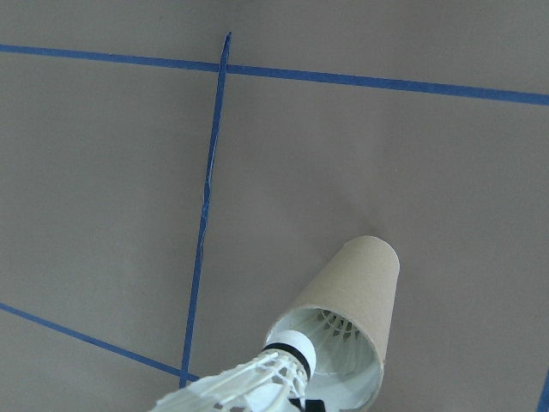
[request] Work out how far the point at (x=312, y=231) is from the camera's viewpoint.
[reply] Approx. 45.6 centimetres.
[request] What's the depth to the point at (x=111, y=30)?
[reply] Approx. 51.8 centimetres.
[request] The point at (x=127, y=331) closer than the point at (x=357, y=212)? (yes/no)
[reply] No.
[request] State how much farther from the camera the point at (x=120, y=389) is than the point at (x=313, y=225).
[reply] Approx. 12.0 centimetres.
